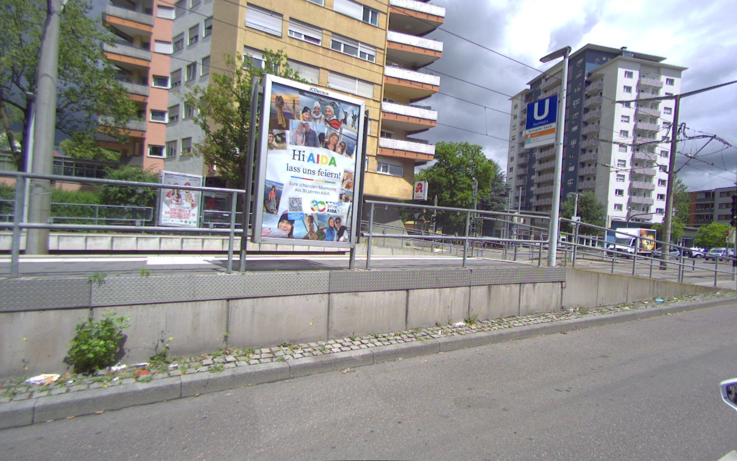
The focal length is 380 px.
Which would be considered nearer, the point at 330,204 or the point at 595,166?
the point at 330,204

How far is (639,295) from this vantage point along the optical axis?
8767mm

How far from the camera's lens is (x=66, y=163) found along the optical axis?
4422 centimetres

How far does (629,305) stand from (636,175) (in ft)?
272

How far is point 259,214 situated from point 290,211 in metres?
0.38

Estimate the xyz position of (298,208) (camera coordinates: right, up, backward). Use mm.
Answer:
(-881, 284, -4585)

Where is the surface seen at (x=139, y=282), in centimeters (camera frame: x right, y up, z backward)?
(-224, -46, -366)

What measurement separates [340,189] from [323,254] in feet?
7.27

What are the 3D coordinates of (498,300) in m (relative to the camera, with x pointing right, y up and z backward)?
(2.12, -1.07, -6.32)

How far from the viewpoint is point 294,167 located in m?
4.48

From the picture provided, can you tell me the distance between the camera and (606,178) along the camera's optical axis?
73.4 meters

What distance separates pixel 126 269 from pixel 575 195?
65840mm

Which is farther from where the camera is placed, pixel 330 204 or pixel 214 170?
pixel 214 170

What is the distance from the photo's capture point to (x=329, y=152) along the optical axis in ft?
15.6

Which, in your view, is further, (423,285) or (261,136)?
(423,285)

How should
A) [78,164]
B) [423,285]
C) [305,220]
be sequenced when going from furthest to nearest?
[78,164] > [423,285] > [305,220]

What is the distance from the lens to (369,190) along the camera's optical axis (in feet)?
99.4

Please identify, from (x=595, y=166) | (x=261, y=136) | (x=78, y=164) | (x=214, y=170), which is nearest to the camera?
(x=261, y=136)

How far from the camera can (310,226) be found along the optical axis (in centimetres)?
463

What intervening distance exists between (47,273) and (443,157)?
3932 centimetres

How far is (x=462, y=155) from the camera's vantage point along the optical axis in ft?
125

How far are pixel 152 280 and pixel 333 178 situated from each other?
227 centimetres

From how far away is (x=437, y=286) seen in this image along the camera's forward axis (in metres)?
5.60
